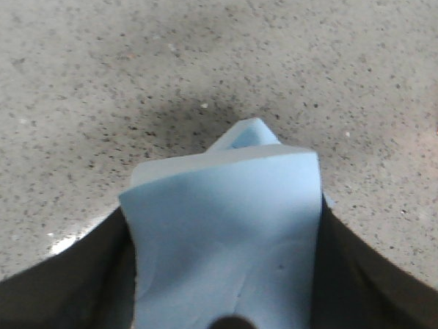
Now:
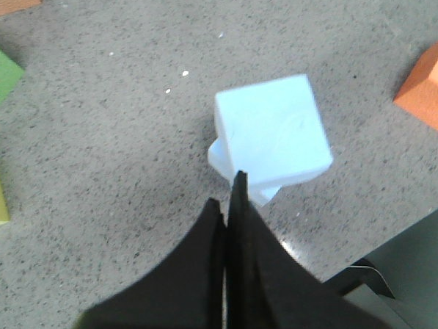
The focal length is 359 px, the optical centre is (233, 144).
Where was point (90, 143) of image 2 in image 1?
out of view
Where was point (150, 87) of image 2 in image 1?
[97, 47]
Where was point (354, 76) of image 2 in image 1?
[397, 86]
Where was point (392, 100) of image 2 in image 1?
[436, 129]
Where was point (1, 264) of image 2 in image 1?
out of view
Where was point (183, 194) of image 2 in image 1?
hidden
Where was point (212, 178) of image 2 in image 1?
hidden
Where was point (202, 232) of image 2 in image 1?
on the gripper
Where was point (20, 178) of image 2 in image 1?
out of view
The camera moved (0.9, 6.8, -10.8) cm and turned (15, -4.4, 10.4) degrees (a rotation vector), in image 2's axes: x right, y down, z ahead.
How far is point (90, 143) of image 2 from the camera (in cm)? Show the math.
Match in image 1: out of view, so can't triangulate
Estimated depth ≈ 32.1 cm
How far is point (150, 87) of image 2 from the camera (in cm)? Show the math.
Match in image 1: (97, 47)
Lens distortion: small
Corrected for the turn = (97, 47) rotated by (-15, 4.4, -10.4) degrees = (125, 166)
Parallax in y = 166 - 87 = 79 px
Pixels from centre = 166 - 144 = 22 px
Depth = (focal length × move down - pixels from centre × move ahead) / parallax = (359 × 6.8 - 22 × (-10.8)) / 79 = (2441.2 - (-237.6)) / 79 = 2678.8 / 79 = 33.9 cm
